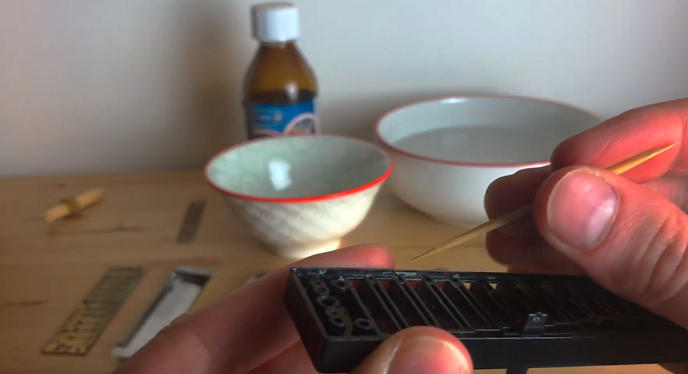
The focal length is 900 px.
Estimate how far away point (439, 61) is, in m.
0.662
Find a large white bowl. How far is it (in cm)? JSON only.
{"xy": [469, 148], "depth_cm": 63.0}
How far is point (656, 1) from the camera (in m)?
0.645
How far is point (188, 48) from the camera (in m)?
0.650
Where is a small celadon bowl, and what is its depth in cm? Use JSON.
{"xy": [300, 189], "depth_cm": 60.9}
